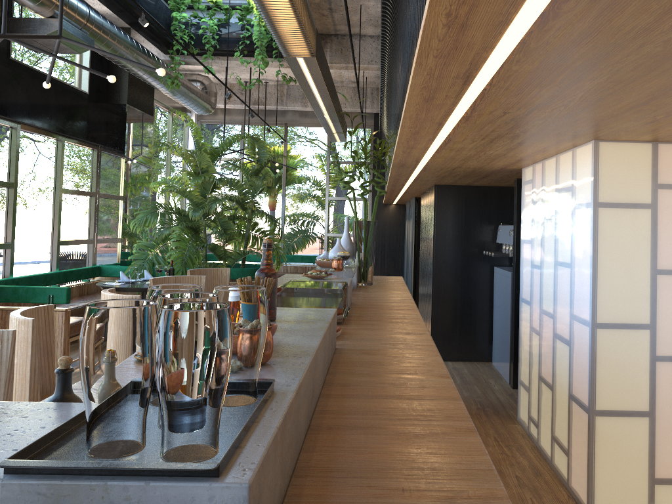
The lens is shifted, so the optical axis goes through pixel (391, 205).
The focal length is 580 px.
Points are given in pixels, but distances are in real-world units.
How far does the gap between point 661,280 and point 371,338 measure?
1693 mm

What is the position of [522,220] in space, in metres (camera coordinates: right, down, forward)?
(1.06, 0.12, 4.69)

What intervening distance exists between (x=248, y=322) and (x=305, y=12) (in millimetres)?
1668

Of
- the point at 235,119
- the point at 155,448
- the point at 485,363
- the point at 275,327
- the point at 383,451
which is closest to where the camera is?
the point at 155,448

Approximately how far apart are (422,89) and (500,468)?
271 centimetres

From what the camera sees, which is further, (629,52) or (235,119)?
(235,119)

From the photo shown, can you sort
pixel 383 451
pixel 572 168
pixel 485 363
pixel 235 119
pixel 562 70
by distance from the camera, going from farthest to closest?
1. pixel 235 119
2. pixel 485 363
3. pixel 572 168
4. pixel 562 70
5. pixel 383 451

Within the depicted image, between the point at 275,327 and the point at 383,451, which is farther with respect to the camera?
the point at 275,327

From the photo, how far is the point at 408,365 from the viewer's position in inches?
78.9

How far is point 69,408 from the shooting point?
100 centimetres

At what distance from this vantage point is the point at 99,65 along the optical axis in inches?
335

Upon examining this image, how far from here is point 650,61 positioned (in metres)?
1.69

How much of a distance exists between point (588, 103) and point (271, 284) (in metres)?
1.39

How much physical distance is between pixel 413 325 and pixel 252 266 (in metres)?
7.29

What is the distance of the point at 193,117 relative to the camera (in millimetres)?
12790

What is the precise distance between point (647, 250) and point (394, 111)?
2.94m

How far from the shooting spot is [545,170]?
4.10 m

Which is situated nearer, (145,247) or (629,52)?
(629,52)

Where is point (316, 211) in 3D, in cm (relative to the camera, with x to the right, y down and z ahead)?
(-168, 14, 1304)

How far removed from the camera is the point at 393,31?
5.53 meters

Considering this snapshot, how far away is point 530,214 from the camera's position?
14.6ft

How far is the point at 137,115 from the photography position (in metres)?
9.17

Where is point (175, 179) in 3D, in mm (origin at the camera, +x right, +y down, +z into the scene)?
(-3738, -448, 10078)
